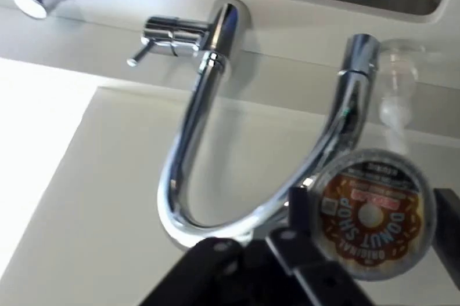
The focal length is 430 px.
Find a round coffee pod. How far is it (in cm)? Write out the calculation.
Pixel: (372, 192)
Edge pixels: (368, 148), (377, 280)
Span in pixels = √((377 − 368)² + (280 − 148)²) = 132 px
True span ≈ 5.0 cm
Depth = focal length × true span / span in pixels = 430 × 5.0 / 132 = 16.3 cm
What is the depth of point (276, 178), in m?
0.571
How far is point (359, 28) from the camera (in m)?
0.600
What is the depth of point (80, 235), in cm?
49.3
